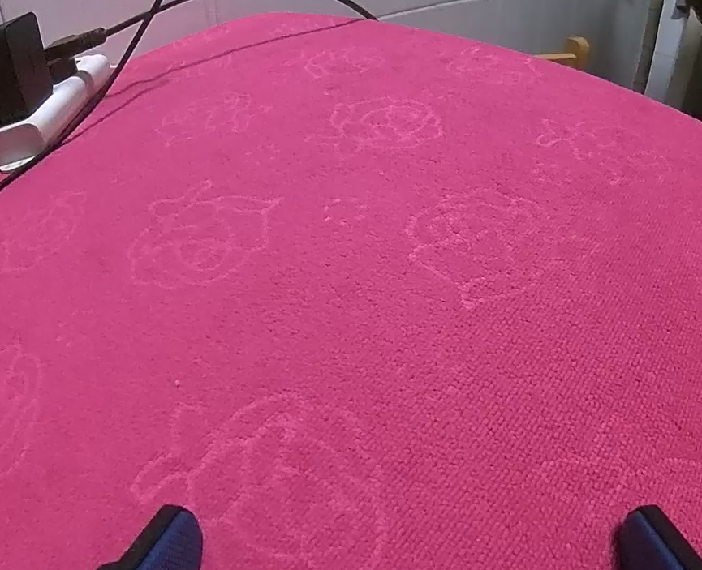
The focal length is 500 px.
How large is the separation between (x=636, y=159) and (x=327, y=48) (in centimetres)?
23.3

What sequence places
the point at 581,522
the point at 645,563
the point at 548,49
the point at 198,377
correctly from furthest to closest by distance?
the point at 548,49
the point at 198,377
the point at 581,522
the point at 645,563

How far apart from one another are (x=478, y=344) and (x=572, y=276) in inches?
1.84

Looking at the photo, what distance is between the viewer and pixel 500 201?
19.2cm

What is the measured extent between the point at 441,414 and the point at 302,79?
0.802 ft

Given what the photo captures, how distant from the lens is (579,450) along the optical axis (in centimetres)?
11.5

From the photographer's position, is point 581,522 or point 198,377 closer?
point 581,522

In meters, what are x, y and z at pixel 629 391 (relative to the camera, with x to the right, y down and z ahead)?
(0.080, 0.029, 0.126)

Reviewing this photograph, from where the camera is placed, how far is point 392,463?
4.68 inches

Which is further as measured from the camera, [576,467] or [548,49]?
[548,49]

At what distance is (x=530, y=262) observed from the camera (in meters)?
0.166

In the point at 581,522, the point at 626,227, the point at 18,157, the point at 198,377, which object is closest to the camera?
the point at 581,522

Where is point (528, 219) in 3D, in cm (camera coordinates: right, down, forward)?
(6.7, -2.7, 18.2)

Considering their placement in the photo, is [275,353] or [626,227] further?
[626,227]

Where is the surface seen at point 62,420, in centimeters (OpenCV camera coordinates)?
(-9.3, 3.9, 13.6)

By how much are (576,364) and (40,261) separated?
0.219m

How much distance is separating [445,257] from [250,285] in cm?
6.7

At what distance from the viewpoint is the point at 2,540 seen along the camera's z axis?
10.7cm

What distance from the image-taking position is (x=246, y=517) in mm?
112

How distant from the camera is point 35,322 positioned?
168mm

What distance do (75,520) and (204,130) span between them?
8.28 inches

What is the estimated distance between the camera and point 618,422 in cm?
11.9

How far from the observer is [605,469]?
0.110m
